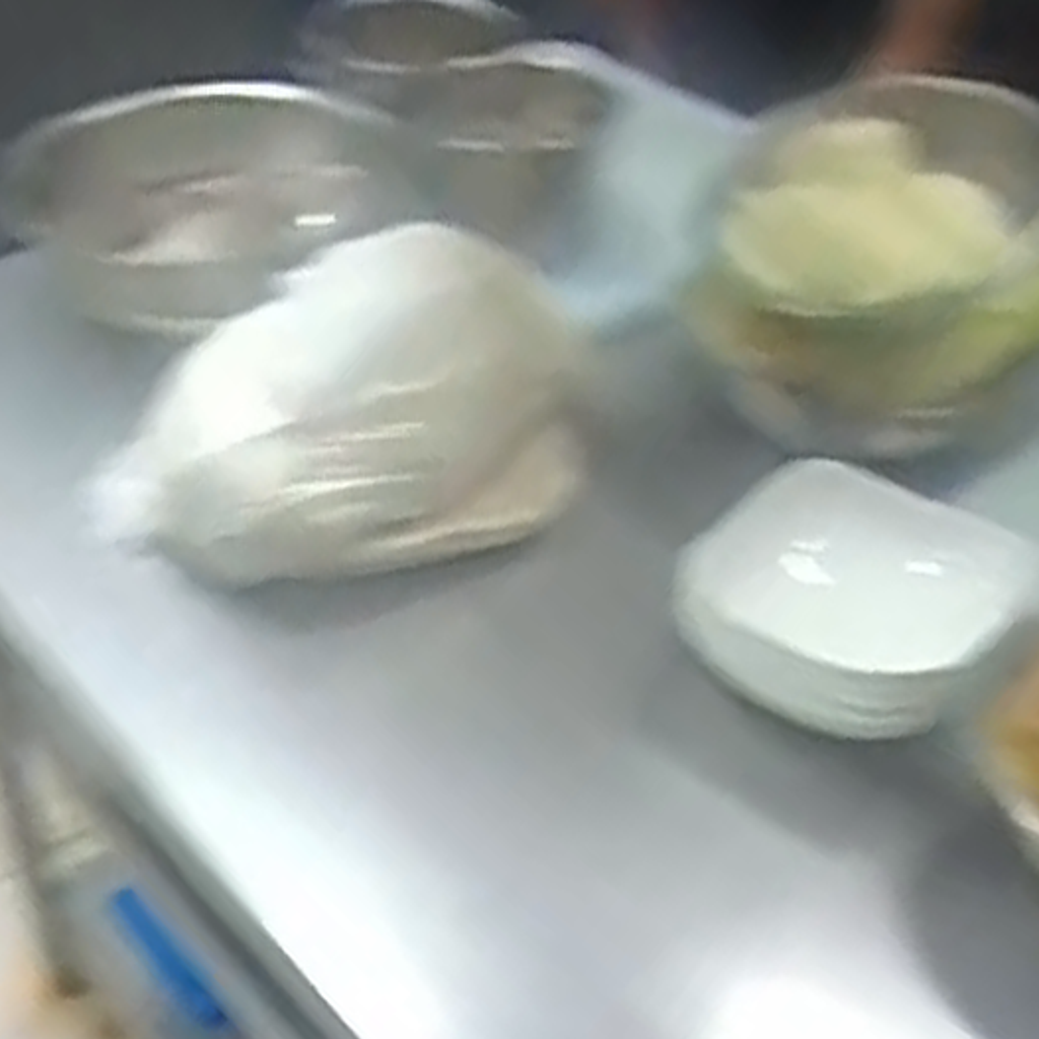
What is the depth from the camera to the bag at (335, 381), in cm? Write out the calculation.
Opposite edges: (88, 486), (567, 387)
Real size parallel to the image plane ≈ 29.6 cm
Size in the image = √((567 - 88)² + (486 - 387)²) = 489 px
Focal length ≈ 1540 px
Distance from the camera = focal length · real size / size in the image = 1540 · 29.6 / 489 = 93.2 cm
